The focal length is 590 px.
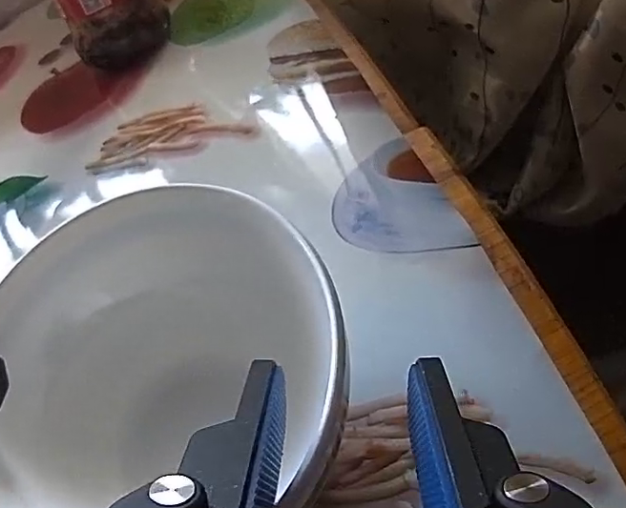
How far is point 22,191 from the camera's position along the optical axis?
11.55 inches

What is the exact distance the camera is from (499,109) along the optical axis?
0.391 metres

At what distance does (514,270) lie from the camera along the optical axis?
183 millimetres

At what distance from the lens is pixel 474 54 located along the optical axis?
15.09 inches

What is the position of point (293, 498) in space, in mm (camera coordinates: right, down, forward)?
(-4, 47, 106)

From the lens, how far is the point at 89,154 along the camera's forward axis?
294 millimetres

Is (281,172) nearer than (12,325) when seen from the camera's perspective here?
No

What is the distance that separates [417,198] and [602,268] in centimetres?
33.8

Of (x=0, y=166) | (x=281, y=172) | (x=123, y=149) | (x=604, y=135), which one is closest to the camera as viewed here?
(x=281, y=172)

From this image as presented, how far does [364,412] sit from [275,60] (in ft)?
0.640

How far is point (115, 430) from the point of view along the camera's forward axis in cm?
16.4

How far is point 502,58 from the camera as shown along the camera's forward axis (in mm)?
370

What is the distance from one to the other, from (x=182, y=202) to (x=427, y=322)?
8.3 cm

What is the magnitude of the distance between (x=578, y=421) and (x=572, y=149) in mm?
296

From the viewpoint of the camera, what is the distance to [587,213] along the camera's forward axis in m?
0.410

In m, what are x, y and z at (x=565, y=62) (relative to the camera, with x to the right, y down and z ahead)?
(0.171, -0.130, 0.359)

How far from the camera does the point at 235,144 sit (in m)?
0.260

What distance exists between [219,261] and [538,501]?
104 mm

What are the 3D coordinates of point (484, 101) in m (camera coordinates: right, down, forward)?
(0.121, -0.108, 0.396)

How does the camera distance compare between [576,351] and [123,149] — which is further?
[123,149]

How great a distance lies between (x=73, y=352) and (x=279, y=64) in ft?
0.610

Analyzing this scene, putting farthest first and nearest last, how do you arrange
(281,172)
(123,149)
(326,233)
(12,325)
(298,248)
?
1. (123,149)
2. (281,172)
3. (326,233)
4. (12,325)
5. (298,248)
